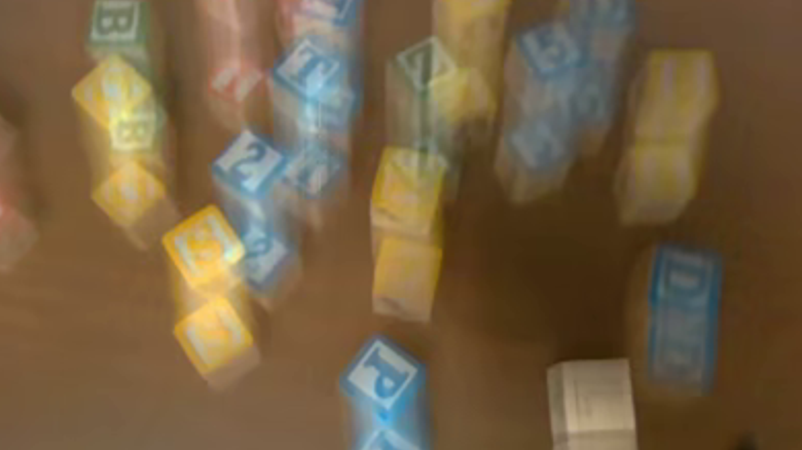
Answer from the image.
Tell me if the blue-faced cube at (251, 163) would slide into a 0.67 in opening without touching the sides. No
Give me the range from the camera to the blue-faced cube at (251, 163). It's 14.3 in away.
